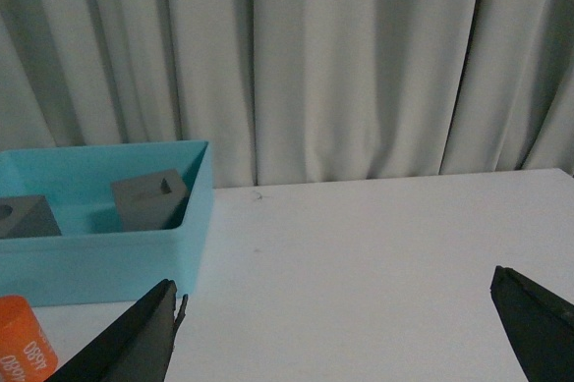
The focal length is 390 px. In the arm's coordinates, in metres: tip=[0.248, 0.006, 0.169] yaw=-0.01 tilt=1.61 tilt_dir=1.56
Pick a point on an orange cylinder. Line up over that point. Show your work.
Orange cylinder: at (8, 337)
Going straight down, the gripper lands: below the image
Offset right in the image: about -0.252 m
Offset up in the image: about 0.155 m
Image right, in the arm's axes = (cos(yaw), sin(yaw)) = (cos(-0.01), sin(-0.01)) = (1.000, -0.010)
Image up, in the arm's axes = (-sin(yaw), cos(yaw)) = (0.010, 1.000)
Move = offset right * image right + offset up * image up = -0.252 * (1.000, -0.010) + 0.155 * (0.010, 1.000) = (-0.250, 0.158) m
Target = tip + move = (0.248, 0.006) + (-0.250, 0.158) = (-0.002, 0.164) m
Length of the move = sqrt((-0.250)^2 + 0.158^2) = 0.296 m
Lined up before moving (within 0.02 m)? 0.296 >= 0.02, so no
